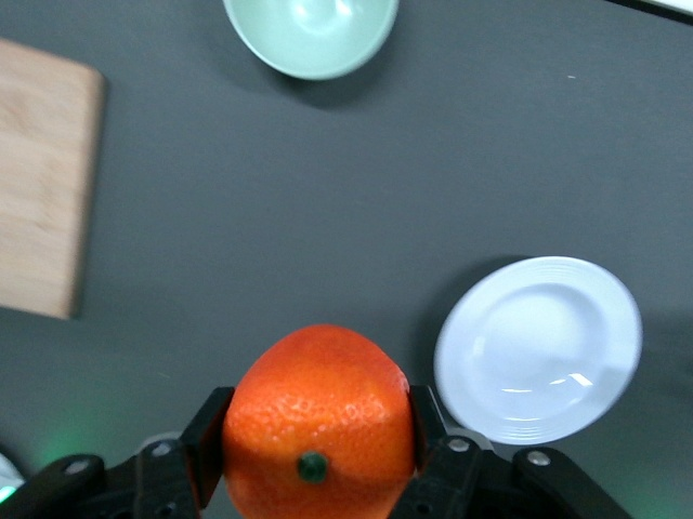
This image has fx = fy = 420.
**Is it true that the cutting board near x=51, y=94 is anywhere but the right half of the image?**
yes

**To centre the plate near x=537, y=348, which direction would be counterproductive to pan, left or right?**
left

